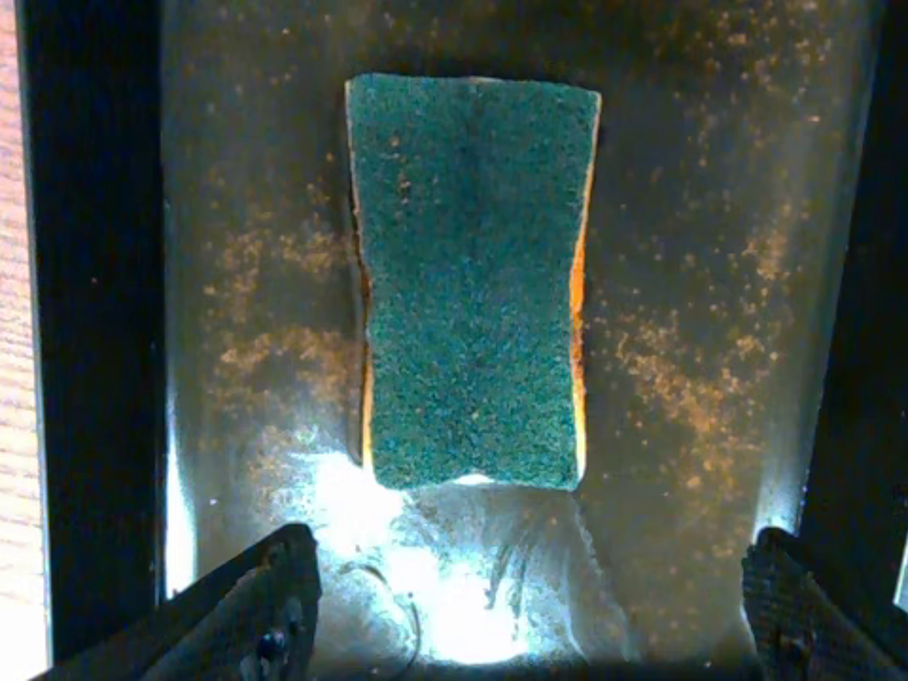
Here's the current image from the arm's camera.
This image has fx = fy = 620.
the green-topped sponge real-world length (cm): 8.5
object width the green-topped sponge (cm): 4.6
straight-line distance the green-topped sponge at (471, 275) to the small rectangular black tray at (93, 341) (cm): 7.9
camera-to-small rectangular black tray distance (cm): 12.5
